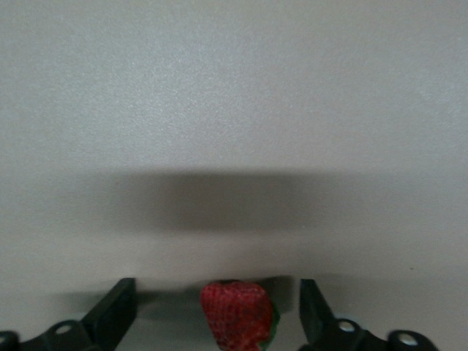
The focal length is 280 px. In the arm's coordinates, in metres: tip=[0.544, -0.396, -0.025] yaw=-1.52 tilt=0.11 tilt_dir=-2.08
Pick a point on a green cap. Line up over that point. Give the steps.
Green cap: pixel (273, 325)
Going straight down, the gripper lands at: (218, 285)
Error right in the picture ~ 0.025 m
Error up in the picture ~ -0.002 m
Picture right, in the arm's axes = (cos(yaw), sin(yaw)) = (cos(-1.52), sin(-1.52)) = (0.051, -0.999)
Picture up, in the arm's axes = (-sin(yaw), cos(yaw)) = (0.999, 0.051)
Move = error right * picture right + error up * picture up = 0.025 * (0.051, -0.999) + (-0.002) * (0.999, 0.051) = (-0.001, -0.025) m
Target = tip + move = (0.544, -0.396) + (-0.001, -0.025) = (0.543, -0.421) m
Distance to move = sqrt((-0.001)**2 + (-0.025)**2) = 0.025 m
Lined up already (within 0.02 m)? 0.025 >= 0.02, so no
